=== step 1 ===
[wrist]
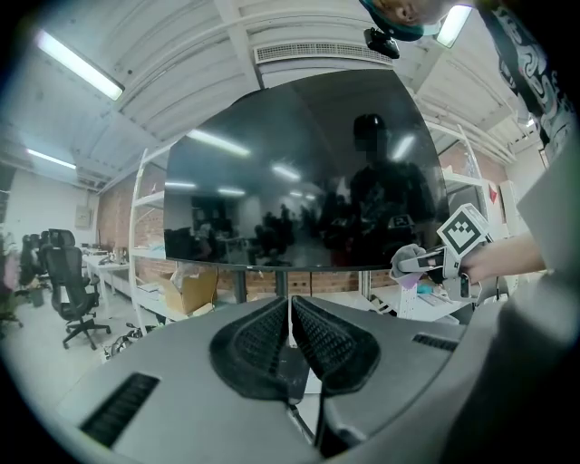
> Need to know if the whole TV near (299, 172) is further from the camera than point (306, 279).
no
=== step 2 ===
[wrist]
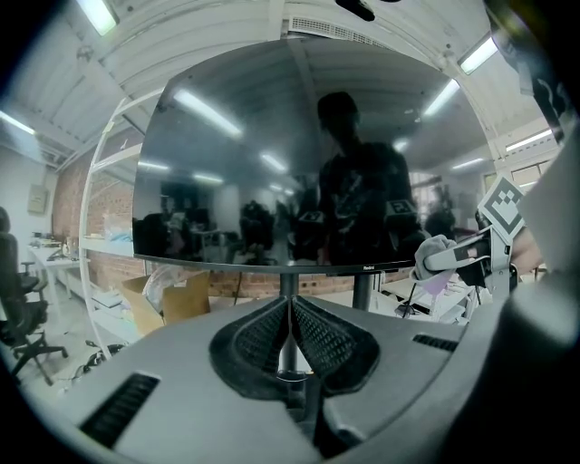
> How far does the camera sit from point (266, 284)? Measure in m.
~1.102 metres
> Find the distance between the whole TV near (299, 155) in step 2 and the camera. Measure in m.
~0.253 metres
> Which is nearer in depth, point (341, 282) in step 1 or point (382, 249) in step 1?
point (382, 249) in step 1
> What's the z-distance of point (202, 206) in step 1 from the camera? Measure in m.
~0.552 metres
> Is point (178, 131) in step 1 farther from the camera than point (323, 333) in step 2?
yes
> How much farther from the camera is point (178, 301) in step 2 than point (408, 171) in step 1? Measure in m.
0.179 metres
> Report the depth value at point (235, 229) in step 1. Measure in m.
~0.488 metres
